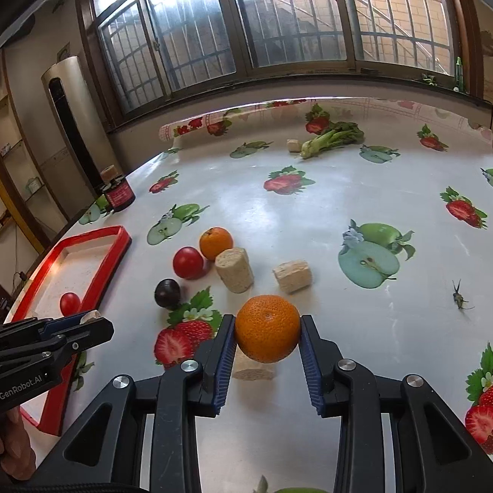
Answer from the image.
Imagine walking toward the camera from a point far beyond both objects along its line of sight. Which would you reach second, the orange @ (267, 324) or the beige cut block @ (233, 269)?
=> the orange
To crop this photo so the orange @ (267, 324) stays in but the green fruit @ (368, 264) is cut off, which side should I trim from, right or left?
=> right
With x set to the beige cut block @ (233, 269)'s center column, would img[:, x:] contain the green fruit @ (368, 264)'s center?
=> yes
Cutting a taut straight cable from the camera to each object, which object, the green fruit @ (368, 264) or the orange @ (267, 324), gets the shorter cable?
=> the orange
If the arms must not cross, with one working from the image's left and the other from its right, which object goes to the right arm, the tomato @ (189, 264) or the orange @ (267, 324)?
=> the orange
